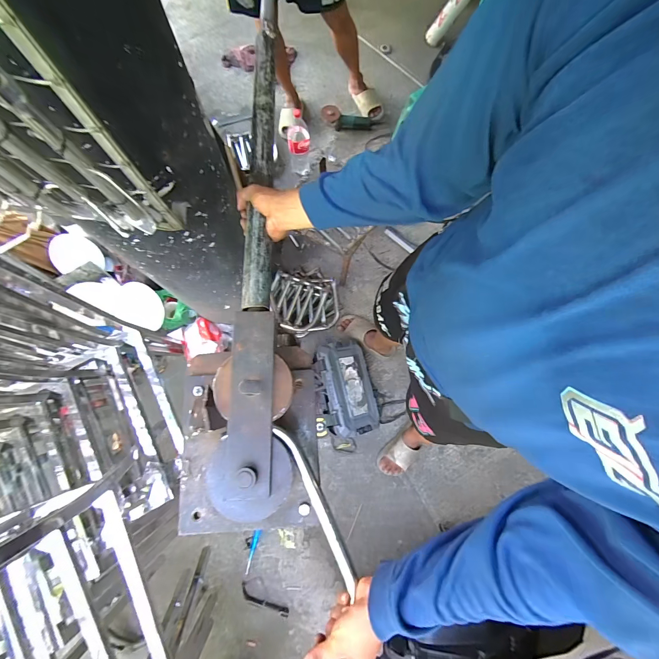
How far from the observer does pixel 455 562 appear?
0.39 metres

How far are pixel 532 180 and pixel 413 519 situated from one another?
146.6 centimetres

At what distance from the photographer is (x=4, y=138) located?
38.0cm

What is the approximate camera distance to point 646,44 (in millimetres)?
142

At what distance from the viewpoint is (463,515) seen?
135.1 cm

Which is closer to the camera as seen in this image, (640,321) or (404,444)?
(640,321)

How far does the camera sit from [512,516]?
37.6 centimetres

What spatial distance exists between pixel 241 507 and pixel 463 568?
11.74 inches

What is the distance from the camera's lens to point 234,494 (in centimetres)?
46.2

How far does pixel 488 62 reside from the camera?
236mm

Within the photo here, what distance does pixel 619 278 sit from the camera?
0.17 m

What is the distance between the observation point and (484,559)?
0.37m

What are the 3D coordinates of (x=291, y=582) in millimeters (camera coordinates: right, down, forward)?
(-150, 1007, 1272)

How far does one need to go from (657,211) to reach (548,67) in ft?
0.34

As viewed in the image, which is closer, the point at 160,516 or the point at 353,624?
the point at 353,624

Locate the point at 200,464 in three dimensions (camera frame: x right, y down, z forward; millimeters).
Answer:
(-217, 226, 537)

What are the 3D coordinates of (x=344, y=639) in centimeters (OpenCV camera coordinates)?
(1.9, 38.6, 39.8)

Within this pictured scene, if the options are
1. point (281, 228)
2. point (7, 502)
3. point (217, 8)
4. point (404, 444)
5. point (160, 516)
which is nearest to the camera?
point (281, 228)

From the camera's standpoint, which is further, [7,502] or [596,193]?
[7,502]

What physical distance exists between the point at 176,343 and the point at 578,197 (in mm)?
1346

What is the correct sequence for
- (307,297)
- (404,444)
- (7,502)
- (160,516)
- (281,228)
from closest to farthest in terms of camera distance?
(281,228)
(7,502)
(160,516)
(404,444)
(307,297)

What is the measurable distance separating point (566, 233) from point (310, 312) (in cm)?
129.8

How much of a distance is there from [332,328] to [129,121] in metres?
1.06
